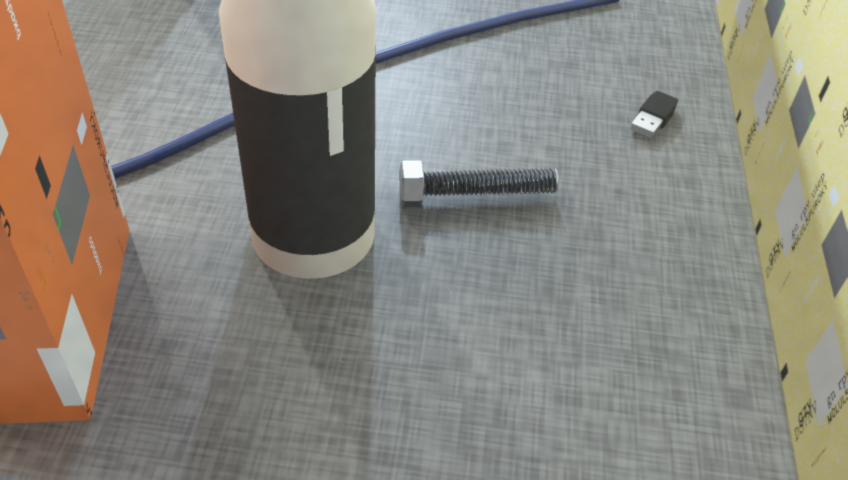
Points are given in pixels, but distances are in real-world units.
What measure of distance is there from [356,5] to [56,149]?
110 mm

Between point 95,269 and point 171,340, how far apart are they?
0.04m

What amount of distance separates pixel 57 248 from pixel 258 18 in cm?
10.0

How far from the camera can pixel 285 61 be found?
28.9 centimetres

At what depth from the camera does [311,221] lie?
345 mm

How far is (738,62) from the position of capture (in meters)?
1.05

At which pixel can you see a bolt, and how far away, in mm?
(471,182), 396 mm

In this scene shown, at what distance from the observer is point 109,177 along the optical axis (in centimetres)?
35.3

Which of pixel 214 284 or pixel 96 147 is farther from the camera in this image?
pixel 214 284

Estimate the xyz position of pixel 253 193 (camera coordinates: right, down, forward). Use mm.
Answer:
(-67, -18, 346)

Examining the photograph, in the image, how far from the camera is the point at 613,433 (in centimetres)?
32.7

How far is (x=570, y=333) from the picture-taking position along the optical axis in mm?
357

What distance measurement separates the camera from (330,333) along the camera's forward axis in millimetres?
352

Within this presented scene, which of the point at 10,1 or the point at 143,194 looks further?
the point at 143,194

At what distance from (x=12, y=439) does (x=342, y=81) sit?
0.572 feet

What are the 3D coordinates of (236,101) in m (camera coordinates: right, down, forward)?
(-0.068, -0.050, 0.316)

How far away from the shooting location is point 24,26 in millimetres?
263

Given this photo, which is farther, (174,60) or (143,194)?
(174,60)
